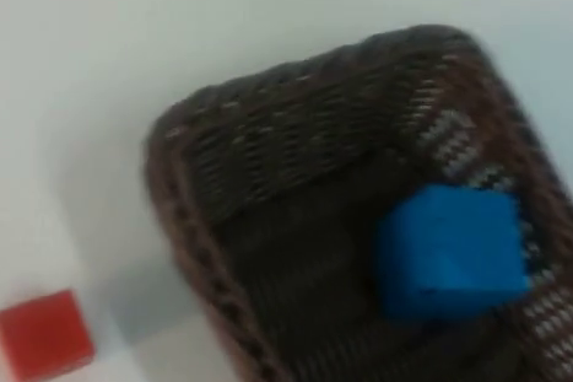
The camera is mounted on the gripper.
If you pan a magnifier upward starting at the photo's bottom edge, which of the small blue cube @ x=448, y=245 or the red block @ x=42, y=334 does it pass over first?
the red block

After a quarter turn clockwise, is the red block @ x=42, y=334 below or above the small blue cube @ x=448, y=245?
above

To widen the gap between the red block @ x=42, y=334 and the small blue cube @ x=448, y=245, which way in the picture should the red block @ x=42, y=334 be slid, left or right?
left

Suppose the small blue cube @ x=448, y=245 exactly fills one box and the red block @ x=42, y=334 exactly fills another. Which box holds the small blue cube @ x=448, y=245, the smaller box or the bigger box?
the bigger box

